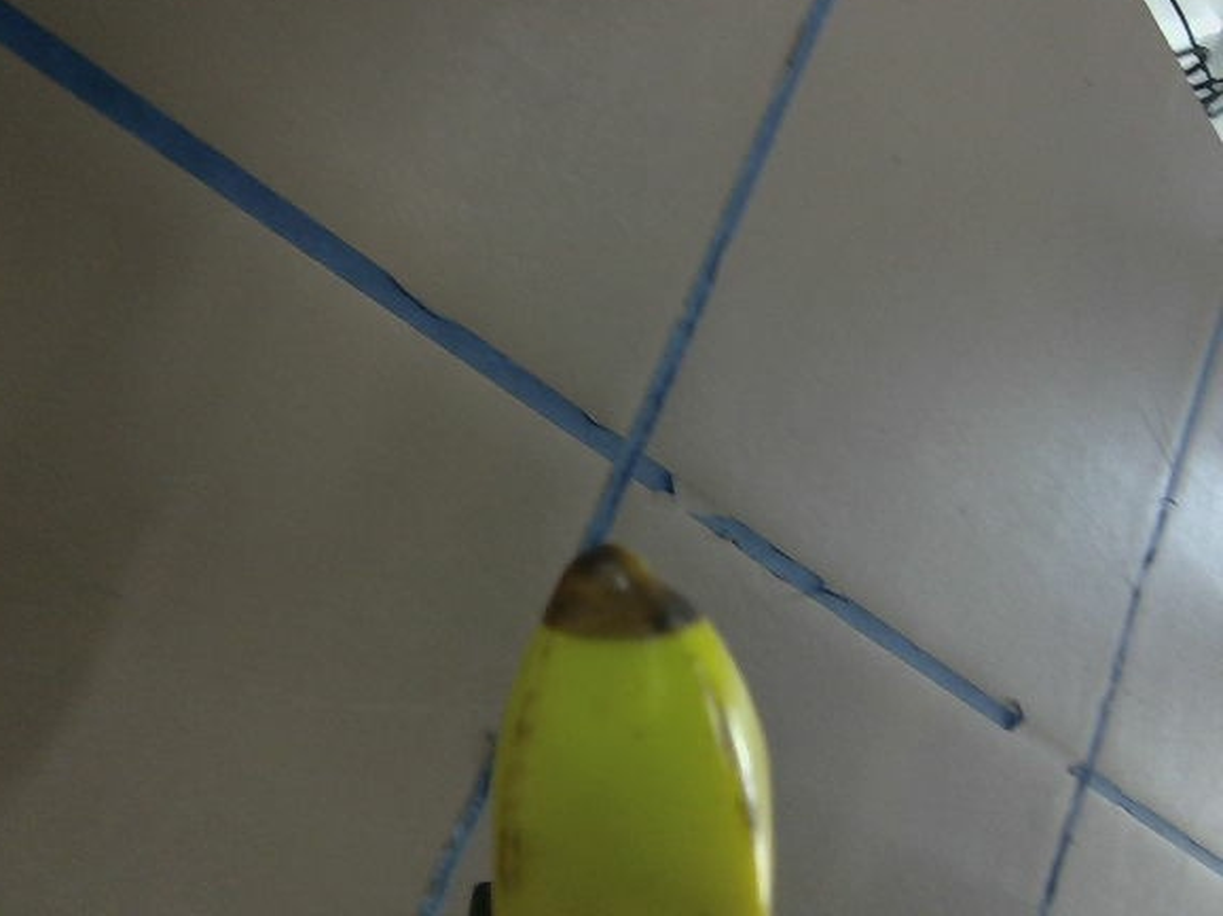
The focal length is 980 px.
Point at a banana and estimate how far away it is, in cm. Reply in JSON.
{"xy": [633, 773], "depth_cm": 15.0}
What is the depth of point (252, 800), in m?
0.291
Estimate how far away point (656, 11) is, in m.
0.359
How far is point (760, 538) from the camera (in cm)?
40.6
